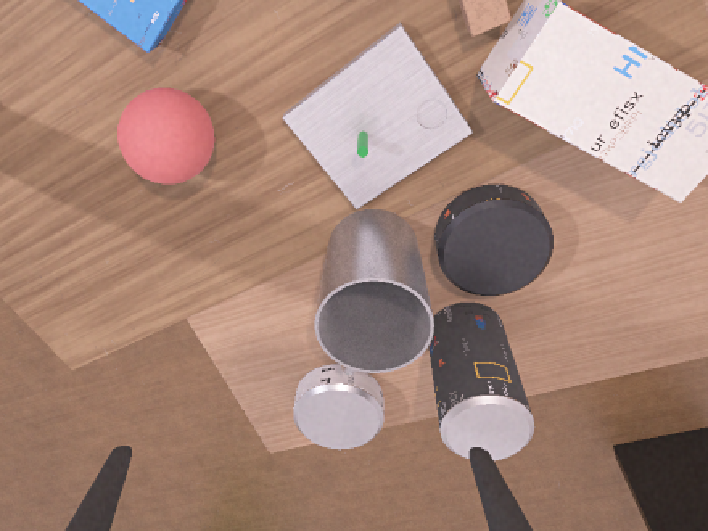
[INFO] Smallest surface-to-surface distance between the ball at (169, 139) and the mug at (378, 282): 11.1 centimetres
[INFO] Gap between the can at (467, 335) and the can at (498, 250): 2.4 centimetres
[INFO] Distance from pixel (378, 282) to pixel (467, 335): 8.5 centimetres
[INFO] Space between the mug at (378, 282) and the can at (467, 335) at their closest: 4.4 centimetres
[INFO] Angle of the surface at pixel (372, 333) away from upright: 1°
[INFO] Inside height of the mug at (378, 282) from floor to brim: 10.5 centimetres
